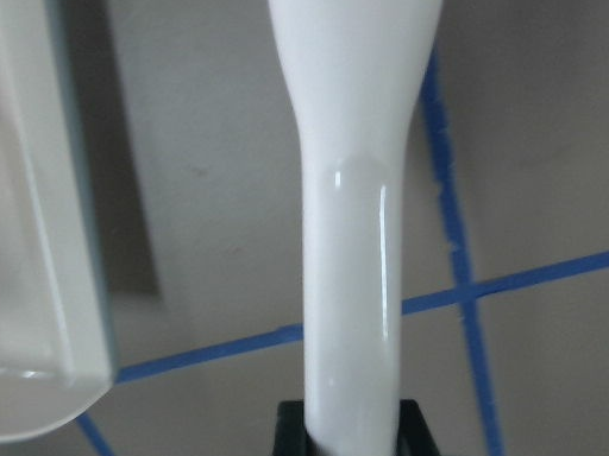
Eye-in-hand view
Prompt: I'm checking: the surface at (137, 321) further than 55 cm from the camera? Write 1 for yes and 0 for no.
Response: 0

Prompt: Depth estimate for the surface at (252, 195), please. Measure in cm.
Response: 26.2

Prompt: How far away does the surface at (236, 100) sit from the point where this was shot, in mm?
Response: 241

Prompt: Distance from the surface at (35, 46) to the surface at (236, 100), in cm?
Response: 8.6

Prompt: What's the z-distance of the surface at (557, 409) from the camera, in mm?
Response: 317

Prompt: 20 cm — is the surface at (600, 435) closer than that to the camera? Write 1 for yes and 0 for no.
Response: 0

